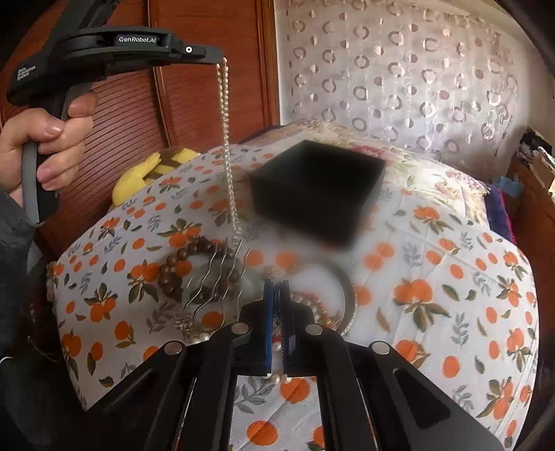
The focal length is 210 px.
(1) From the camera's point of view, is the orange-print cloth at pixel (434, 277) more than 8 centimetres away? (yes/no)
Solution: yes
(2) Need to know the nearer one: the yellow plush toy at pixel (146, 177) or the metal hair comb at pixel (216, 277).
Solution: the metal hair comb
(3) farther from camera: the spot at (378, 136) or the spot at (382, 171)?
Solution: the spot at (378, 136)
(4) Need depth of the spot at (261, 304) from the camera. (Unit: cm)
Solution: around 9.6 centimetres
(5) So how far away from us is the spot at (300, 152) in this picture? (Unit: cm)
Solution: around 29.6 centimetres
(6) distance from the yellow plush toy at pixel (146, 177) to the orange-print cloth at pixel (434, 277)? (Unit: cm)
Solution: around 69.6 centimetres
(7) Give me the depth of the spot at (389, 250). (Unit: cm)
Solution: around 20.9 centimetres
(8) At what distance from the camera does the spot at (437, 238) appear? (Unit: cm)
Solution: around 21.3 centimetres
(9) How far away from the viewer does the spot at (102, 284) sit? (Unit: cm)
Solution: around 19.5 centimetres
